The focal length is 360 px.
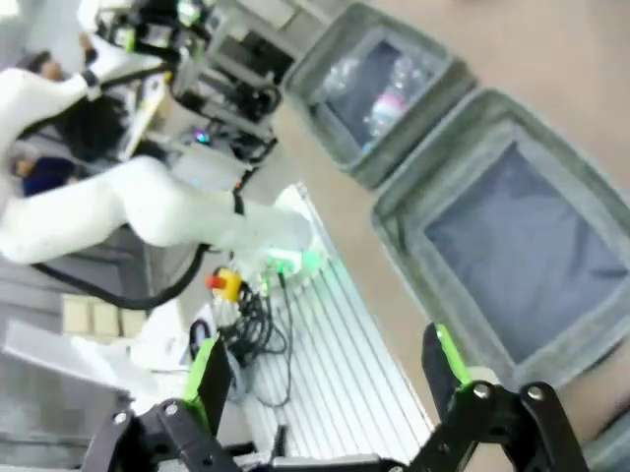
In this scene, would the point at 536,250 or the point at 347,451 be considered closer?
the point at 536,250

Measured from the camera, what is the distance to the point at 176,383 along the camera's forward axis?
823 millimetres

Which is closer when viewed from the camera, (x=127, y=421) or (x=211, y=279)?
(x=127, y=421)

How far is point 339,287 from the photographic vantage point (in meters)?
0.711

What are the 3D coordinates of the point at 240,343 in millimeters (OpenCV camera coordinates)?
(-177, 244, 858)

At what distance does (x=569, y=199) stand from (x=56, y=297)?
3036 millimetres

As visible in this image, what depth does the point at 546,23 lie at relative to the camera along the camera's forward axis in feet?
1.181

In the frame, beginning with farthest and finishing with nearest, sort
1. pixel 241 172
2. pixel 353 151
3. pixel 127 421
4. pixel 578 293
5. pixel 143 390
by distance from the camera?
pixel 241 172
pixel 143 390
pixel 353 151
pixel 578 293
pixel 127 421

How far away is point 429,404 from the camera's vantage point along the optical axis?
15.27 inches

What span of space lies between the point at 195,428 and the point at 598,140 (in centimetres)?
45.0

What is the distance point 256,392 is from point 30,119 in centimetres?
76.1

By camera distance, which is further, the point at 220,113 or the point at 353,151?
the point at 220,113

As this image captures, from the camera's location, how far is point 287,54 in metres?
1.945

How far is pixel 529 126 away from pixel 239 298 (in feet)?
2.464

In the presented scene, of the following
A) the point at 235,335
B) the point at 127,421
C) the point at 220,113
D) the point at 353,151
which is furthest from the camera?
the point at 220,113

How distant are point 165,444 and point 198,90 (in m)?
2.225

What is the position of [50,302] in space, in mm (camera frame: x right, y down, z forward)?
(-2005, 440, 2228)

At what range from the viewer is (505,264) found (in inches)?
14.16

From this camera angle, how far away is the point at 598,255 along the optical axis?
11.23 inches

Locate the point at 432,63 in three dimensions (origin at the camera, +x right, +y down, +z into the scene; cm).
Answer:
(18.1, -27.4, 47.7)

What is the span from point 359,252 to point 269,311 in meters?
0.318

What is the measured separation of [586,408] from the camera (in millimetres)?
258

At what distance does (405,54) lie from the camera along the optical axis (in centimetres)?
52.3
